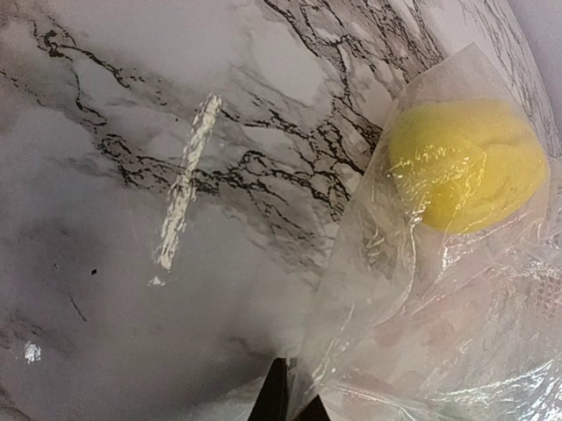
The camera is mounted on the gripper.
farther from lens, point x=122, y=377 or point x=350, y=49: point x=350, y=49
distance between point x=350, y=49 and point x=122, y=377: 14.3 cm
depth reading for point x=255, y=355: 9.4 cm
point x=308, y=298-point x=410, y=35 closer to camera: point x=308, y=298
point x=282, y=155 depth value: 9.3 cm
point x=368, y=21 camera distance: 11.1 cm
